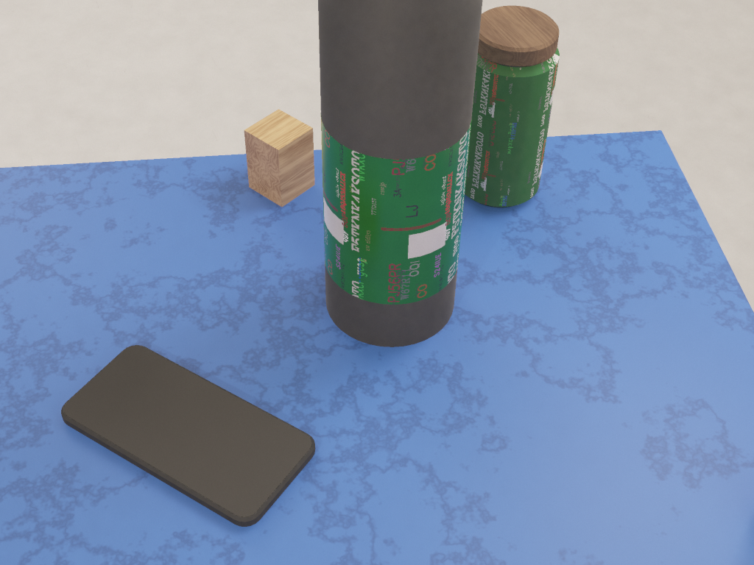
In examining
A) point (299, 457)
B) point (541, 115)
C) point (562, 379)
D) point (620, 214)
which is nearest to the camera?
point (299, 457)

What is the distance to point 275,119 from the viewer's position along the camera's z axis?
79.1cm

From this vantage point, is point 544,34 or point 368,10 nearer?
point 368,10

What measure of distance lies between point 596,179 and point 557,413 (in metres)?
0.240

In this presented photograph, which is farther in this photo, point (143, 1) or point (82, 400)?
point (143, 1)

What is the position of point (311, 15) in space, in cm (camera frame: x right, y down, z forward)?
(-17.1, -69.4, 277.7)

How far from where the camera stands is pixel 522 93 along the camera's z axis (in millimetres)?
727

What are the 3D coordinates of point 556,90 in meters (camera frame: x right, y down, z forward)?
(0.427, -0.458, 2.549)

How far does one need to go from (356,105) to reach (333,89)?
1.7 centimetres

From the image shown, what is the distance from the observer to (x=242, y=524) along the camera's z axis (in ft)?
1.969

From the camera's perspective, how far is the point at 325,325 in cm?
71.6

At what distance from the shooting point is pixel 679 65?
2.635m

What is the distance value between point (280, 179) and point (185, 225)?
3.06 inches

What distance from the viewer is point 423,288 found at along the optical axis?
67.1 cm

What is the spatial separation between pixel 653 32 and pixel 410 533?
2.379m

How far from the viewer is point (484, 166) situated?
2.545ft

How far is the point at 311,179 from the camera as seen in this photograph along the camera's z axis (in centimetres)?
81.4

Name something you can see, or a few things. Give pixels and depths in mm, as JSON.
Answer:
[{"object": "block", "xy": [280, 157], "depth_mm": 770}, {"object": "phone", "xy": [190, 434], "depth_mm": 639}]
